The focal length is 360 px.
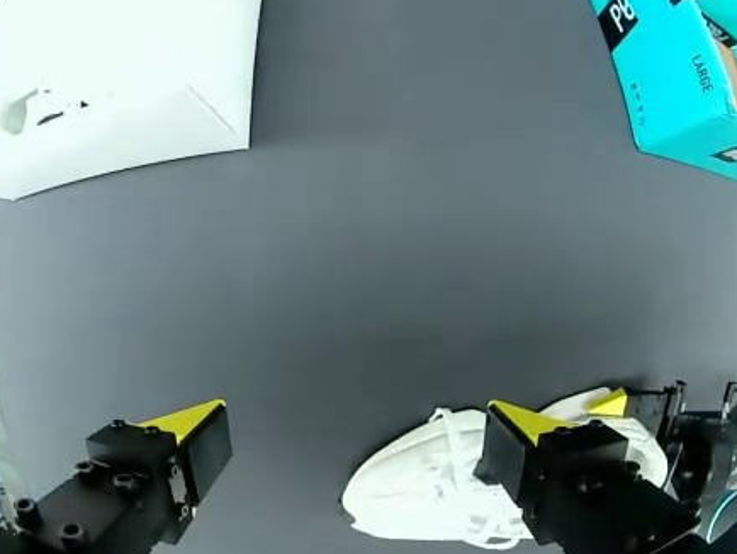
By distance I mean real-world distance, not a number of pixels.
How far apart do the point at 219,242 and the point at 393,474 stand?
24.8 cm

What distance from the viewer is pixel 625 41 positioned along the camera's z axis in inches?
10.24

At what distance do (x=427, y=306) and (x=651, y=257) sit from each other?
26.3 centimetres

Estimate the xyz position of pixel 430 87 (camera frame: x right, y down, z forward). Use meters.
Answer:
(0.058, -0.175, 0.297)

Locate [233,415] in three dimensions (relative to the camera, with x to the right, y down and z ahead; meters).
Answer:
(-0.127, 0.132, 0.305)

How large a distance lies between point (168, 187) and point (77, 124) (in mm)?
131

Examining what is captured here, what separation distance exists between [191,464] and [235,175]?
0.906 feet

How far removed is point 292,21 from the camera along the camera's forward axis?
0.29 m

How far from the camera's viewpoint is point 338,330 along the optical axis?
30.3 cm

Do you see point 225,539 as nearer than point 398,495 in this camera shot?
No

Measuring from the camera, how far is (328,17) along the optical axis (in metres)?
0.29

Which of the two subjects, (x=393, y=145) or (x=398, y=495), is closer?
(x=398, y=495)

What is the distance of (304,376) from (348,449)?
0.08 meters

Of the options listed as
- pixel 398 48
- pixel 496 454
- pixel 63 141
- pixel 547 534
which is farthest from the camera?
pixel 398 48

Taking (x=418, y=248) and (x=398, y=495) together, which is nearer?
(x=398, y=495)

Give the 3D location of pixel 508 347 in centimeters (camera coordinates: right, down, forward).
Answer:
(12.7, 6.4, 30.4)

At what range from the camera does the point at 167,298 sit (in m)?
0.30

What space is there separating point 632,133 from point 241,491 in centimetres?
57.3

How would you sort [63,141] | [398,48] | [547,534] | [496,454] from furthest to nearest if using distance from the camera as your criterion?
[398,48]
[63,141]
[496,454]
[547,534]

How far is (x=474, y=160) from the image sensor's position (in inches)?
11.78

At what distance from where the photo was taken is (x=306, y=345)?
11.94 inches

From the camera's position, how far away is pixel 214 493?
309 millimetres

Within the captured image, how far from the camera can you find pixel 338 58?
0.29 meters
